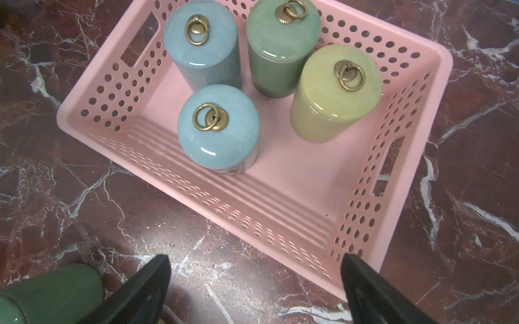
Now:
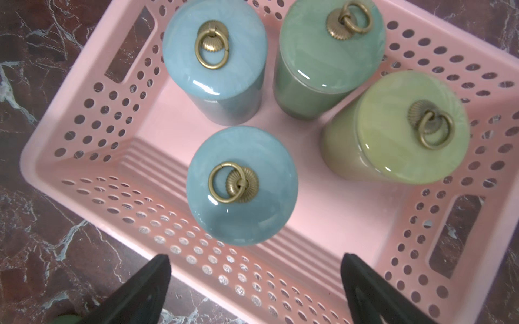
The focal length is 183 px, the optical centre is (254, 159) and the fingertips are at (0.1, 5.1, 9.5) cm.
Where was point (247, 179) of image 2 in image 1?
[219, 114]
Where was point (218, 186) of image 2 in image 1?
[199, 120]
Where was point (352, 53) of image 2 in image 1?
[296, 33]
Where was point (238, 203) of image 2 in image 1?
[213, 131]
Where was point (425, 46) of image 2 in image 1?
[355, 32]
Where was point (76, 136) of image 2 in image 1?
[97, 102]
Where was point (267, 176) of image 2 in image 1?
[235, 114]
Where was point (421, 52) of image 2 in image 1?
[353, 37]
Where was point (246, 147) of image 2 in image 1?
[219, 94]
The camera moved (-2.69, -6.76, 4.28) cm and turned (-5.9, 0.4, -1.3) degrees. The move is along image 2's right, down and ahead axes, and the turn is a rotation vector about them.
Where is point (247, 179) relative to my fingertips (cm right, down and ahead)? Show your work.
In image 1: (219, 114)
Lens distortion: small
Without the rotation = (219, 114) rotated by (5.9, -0.4, 1.3) degrees = (218, 93)
Shift in y = 93 − 179 = -86 px
Pixels from centre = 93 − 159 = -66 px
Depth = (focal length × move down − pixels from centre × move ahead) ÷ shift = (183 × (-6.76) − (-66) × 4.28) ÷ (-86) = (-1237.08 − (-282.48)) ÷ (-86) = -954.6 ÷ (-86) = 11.1 cm
Right of the camera = (x − centre x) × depth ÷ focal length = (247 − 254) × 11.1 ÷ 183 = -0.4 cm
Down from the camera = (y − centre y) × depth ÷ focal length = (179 − 159) × 11.1 ÷ 183 = 1.2 cm
From the fingertips = (right, down, depth) − fingertips = (-0.4, 1.2, 11.1) − (0.1, 5.1, 9.5) = (-0.5, -3.9, 1.6) cm
If I closed now, would that point be between the fingertips? no
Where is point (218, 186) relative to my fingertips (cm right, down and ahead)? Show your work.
In image 1: (199, 120)
Lens distortion: small
Without the rotation = (199, 120) rotated by (5.9, -0.4, 1.3) degrees = (197, 98)
Shift in y = 98 − 186 = -88 px
Pixels from centre = 98 − 159 = -61 px
Depth = (focal length × move down − pixels from centre × move ahead) ÷ shift = (183 × (-6.76) − (-61) × 4.28) ÷ (-88) = (-1237.08 − (-261.08)) ÷ (-88) = -976 ÷ (-88) = 11.1 cm
Right of the camera = (x − centre x) × depth ÷ focal length = (218 − 254) × 11.1 ÷ 183 = -2.2 cm
Down from the camera = (y − centre y) × depth ÷ focal length = (186 − 159) × 11.1 ÷ 183 = 1.6 cm
From the fingertips = (right, down, depth) − fingertips = (-2.2, 1.6, 11.1) − (0.1, 5.1, 9.5) = (-2.3, -3.5, 1.6) cm
If I closed now, would that point be between the fingertips? no
